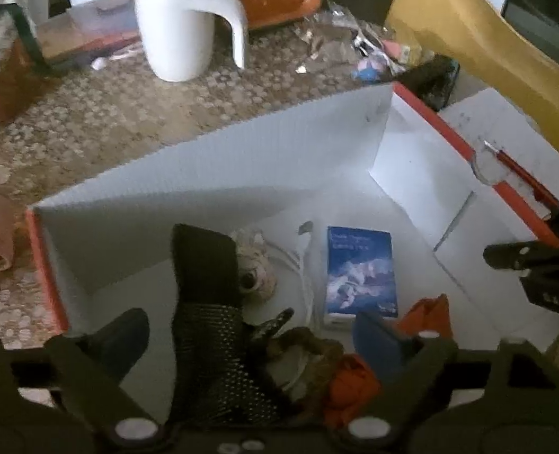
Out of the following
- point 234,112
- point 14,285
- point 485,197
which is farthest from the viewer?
point 234,112

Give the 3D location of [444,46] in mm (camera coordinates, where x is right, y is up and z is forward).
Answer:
(405, 432, 825)

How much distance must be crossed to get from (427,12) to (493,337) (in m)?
0.822

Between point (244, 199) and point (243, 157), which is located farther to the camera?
point (244, 199)

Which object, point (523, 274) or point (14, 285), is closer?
point (523, 274)

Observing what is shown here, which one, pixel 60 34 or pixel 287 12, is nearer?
pixel 60 34

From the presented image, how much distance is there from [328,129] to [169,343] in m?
0.198

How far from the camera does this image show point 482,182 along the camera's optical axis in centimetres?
25.0

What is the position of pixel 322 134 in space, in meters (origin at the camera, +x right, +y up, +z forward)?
(0.034, 0.071, 0.298)

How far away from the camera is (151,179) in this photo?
0.238m

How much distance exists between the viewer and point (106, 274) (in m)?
0.275

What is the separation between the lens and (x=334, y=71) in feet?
1.598

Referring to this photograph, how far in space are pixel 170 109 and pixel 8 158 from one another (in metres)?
0.200

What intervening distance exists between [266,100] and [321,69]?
10.1cm

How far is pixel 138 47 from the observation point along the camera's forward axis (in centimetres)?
50.3

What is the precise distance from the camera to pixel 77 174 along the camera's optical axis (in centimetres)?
35.7

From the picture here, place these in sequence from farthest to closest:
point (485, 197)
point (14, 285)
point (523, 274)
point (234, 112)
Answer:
1. point (234, 112)
2. point (14, 285)
3. point (485, 197)
4. point (523, 274)

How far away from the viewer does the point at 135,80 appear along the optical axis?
458 millimetres

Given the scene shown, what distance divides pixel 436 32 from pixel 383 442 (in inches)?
38.84

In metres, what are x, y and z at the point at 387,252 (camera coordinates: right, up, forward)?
(0.082, -0.019, 0.293)

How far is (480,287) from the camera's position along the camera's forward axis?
0.294 metres

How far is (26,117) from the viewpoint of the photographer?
0.410m

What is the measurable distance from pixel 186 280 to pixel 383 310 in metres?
0.135
